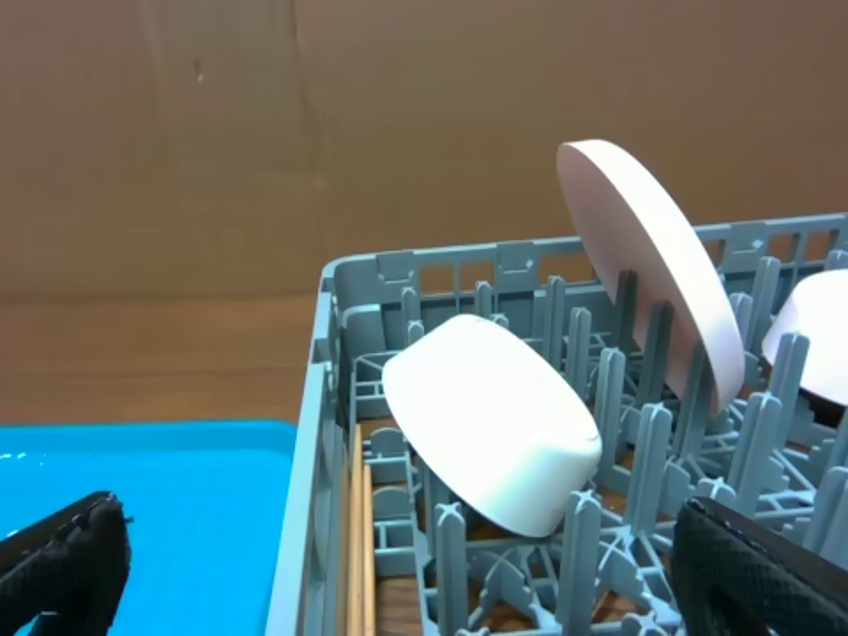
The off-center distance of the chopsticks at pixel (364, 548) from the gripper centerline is 1.7 cm left.
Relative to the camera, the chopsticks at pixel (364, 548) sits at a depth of 28.6 cm.
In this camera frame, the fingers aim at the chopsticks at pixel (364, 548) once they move down.
